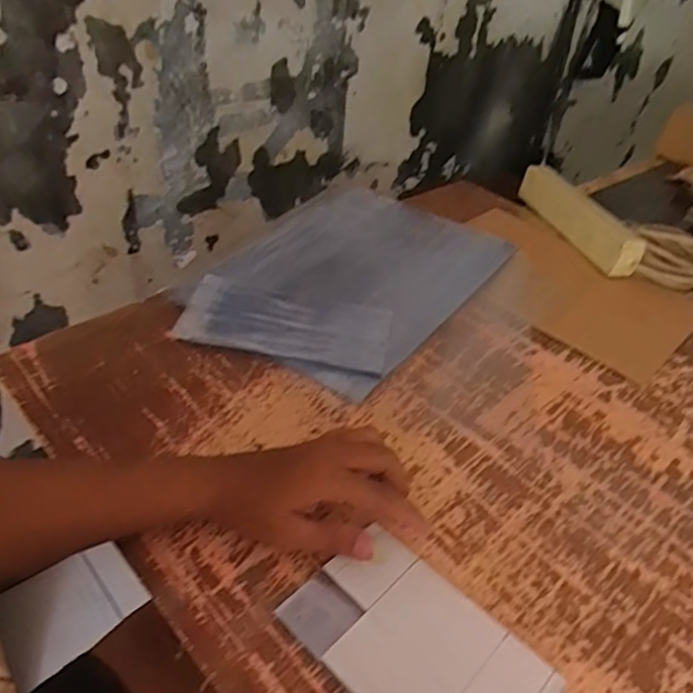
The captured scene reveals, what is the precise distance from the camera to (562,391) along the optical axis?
63.9cm

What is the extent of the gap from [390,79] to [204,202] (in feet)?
1.60

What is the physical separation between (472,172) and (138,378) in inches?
51.68

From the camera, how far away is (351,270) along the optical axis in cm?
79.0

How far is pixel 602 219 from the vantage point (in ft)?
2.75

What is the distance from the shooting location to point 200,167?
3.573 ft

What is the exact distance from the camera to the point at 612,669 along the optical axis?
1.363ft

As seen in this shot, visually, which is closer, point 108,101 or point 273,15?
point 108,101

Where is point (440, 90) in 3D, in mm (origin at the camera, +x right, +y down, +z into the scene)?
(222, -602, 1421)

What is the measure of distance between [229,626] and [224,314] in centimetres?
33.4

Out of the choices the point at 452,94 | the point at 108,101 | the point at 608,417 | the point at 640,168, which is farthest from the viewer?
the point at 452,94

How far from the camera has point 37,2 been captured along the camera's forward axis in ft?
2.59

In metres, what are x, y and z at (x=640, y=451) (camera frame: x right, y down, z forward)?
(0.284, 0.101, 0.584)

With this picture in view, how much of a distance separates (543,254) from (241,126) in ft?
1.94

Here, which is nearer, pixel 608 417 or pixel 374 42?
pixel 608 417

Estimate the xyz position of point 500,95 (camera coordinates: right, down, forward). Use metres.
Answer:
(0.405, -0.661, 1.591)

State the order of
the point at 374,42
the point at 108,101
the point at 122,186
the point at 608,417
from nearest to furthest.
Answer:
1. the point at 608,417
2. the point at 108,101
3. the point at 122,186
4. the point at 374,42

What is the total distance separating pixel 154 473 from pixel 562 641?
315 mm

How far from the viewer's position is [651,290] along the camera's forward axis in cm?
82.4

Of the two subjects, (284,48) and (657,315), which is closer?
(657,315)

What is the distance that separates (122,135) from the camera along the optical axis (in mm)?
957

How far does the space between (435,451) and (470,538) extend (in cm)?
9.4

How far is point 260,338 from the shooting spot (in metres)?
0.65
